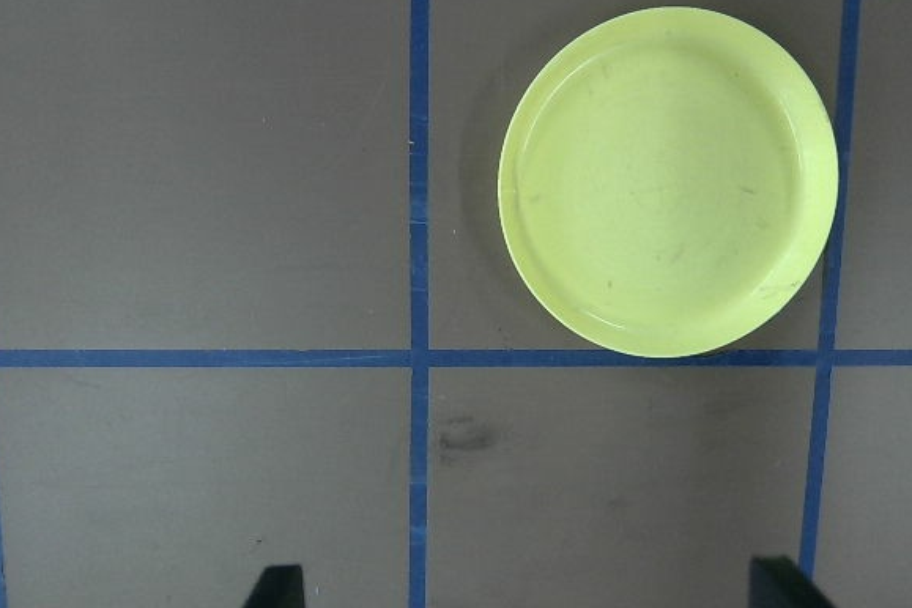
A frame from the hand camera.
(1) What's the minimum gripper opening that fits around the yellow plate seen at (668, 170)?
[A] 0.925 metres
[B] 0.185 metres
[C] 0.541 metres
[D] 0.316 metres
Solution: B
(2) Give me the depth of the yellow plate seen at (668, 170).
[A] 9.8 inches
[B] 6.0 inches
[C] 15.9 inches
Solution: C
